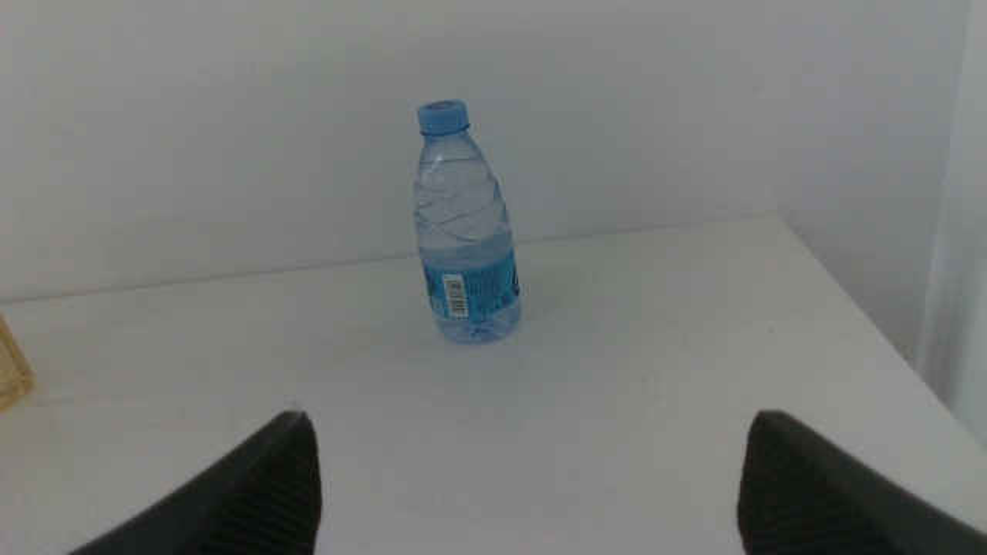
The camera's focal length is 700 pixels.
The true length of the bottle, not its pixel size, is 16 cm.
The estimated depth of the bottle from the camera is 45 cm.
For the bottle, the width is 6 cm.
